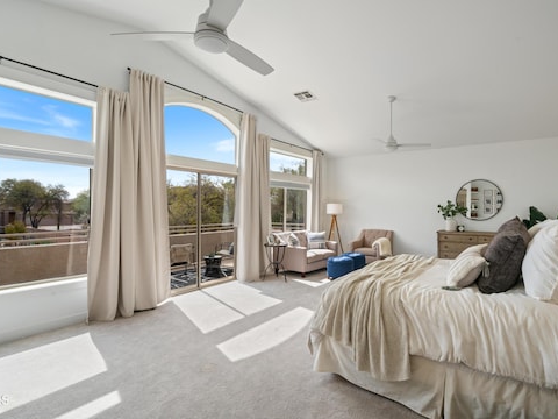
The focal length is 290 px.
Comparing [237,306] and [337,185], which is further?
[337,185]

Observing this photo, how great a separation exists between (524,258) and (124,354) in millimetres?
3400

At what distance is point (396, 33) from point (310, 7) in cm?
102

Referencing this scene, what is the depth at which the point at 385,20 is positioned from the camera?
301cm

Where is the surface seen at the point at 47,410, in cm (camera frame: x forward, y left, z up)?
(208, 150, -132)

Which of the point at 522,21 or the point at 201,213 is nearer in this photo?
the point at 522,21

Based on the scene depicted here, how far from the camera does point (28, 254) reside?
3.51 meters

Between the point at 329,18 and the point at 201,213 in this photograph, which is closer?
the point at 329,18

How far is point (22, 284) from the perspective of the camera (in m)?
3.47

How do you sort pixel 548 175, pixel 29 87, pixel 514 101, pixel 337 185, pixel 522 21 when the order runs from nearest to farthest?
pixel 522 21 → pixel 29 87 → pixel 514 101 → pixel 548 175 → pixel 337 185

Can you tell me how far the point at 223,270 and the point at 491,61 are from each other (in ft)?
17.0

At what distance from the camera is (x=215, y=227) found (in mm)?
5227

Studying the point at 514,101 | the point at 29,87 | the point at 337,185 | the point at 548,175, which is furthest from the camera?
the point at 337,185

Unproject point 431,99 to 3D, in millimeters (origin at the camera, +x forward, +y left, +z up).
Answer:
(4270, -2432, 1733)

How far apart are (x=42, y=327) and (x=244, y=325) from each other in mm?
2131

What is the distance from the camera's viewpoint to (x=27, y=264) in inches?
138

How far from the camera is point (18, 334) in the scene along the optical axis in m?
3.22

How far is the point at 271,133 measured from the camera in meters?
5.96

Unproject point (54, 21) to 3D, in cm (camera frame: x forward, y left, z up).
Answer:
(343, 241, 204)

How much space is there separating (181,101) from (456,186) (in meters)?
5.49

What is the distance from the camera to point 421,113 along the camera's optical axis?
15.5 ft

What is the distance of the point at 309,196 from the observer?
722cm

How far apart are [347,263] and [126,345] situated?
134 inches
